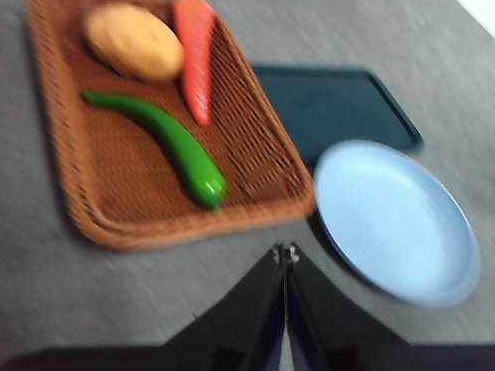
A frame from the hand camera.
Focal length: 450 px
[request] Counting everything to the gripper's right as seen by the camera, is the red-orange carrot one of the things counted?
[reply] no
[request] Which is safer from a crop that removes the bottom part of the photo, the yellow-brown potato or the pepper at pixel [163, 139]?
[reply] the yellow-brown potato
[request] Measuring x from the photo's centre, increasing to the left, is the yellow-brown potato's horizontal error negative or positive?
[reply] positive
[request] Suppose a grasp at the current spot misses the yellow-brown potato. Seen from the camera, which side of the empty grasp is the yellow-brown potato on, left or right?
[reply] left
